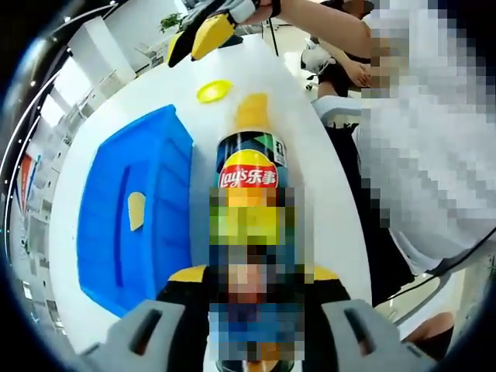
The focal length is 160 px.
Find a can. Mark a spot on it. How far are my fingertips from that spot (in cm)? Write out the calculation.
Where the fingertips would meet: at (250, 250), depth ≈ 12.4 cm
Can: at (250, 155), depth ≈ 11.6 cm
Forward = object depth - fingertip depth = 11.6 - 12.4 = -0.8 cm
Right of the fingertips ≈ 0.1 cm
Down from the fingertips ≈ -7.4 cm
Straight-line distance = sqrt(forward^2 + right^2 + down^2) = sqrt((-0.8)^2 + 0.1^2 + (-7.4)^2) = 7.4 cm
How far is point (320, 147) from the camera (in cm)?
18.8
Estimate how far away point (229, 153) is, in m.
0.123
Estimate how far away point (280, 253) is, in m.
0.088
